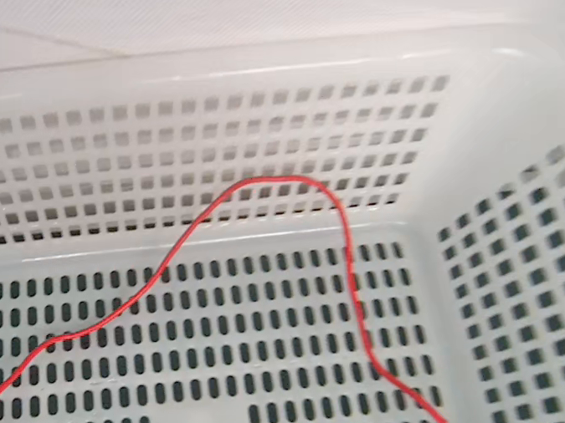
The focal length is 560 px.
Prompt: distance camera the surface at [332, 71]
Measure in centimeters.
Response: 26.8 cm

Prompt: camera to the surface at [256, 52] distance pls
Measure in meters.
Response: 0.259 m

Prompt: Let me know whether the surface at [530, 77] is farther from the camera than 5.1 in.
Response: yes

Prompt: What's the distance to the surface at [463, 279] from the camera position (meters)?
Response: 0.315 m

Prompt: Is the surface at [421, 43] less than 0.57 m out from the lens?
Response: yes

